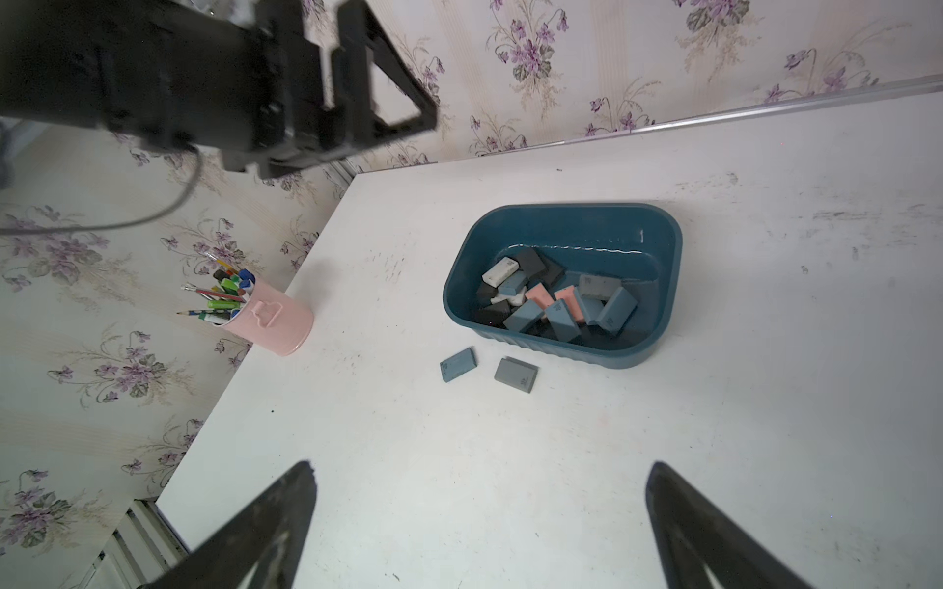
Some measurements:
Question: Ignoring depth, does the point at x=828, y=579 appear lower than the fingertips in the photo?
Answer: Yes.

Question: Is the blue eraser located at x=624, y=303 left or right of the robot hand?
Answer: From what I can see, right.

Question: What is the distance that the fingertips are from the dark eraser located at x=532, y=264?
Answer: The dark eraser located at x=532, y=264 is 34.6 centimetres away.

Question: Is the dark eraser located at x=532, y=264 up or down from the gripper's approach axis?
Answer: For pointing at the dark eraser located at x=532, y=264, the required vertical shift in the gripper's own frame is down.

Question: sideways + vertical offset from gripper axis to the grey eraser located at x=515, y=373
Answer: To line the gripper up with the grey eraser located at x=515, y=373 in its own frame, it should move 4.5 centimetres right and 15.6 centimetres down.

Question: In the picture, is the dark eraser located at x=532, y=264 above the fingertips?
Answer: Yes.

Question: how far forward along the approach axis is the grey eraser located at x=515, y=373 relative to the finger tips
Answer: 23.6 centimetres in the pointing direction.

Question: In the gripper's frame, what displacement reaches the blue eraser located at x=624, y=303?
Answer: The gripper should go 15.6 centimetres right, 7.9 centimetres down and 24.8 centimetres forward.

